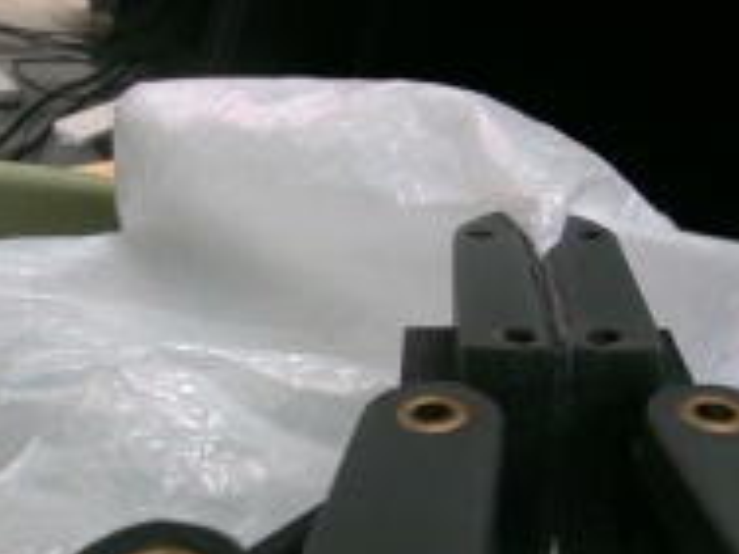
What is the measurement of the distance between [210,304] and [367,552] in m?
0.12

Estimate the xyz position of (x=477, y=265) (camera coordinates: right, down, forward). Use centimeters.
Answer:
(1.4, -0.1, 10.8)

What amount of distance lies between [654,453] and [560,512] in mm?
20

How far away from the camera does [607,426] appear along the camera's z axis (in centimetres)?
8.7

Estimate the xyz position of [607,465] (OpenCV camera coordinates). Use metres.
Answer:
(0.025, 0.020, 0.088)

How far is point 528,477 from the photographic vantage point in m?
0.09

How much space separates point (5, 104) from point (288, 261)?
179.5cm

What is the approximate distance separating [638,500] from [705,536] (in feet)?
0.07

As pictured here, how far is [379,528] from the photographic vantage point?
0.06 m

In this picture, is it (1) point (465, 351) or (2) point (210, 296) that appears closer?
(1) point (465, 351)

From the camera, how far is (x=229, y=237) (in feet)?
0.55

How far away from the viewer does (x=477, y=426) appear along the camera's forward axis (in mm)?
75

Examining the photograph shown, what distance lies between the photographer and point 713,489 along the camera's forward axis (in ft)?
0.21

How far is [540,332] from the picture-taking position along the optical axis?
89 mm

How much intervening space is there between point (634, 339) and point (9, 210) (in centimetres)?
17.2

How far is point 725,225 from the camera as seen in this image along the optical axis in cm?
115.1

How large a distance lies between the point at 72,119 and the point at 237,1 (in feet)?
1.52

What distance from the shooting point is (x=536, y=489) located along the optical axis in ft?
0.29

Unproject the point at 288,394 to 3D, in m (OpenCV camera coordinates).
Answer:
(-0.014, 0.021, 0.152)
